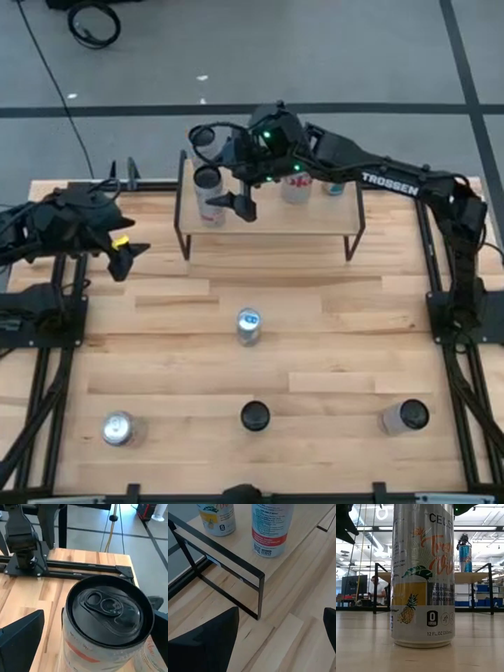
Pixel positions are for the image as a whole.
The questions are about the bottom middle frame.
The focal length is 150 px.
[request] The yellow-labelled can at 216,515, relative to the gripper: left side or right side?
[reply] Left.
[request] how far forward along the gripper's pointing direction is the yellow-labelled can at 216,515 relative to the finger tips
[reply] Around 16.2 centimeters.
